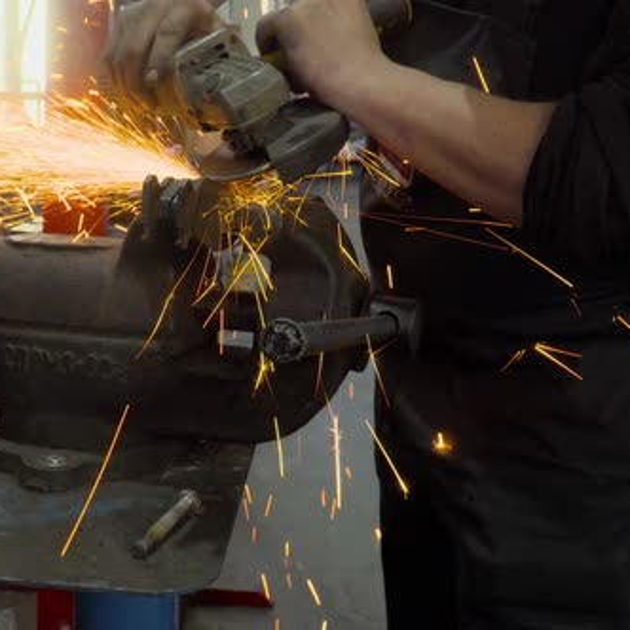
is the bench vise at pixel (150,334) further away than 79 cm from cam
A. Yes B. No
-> A
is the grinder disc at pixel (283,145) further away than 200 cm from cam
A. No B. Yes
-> A
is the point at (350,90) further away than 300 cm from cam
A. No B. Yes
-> A
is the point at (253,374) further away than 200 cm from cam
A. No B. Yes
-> A
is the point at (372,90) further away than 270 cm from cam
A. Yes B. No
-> B
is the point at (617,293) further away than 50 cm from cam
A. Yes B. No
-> A
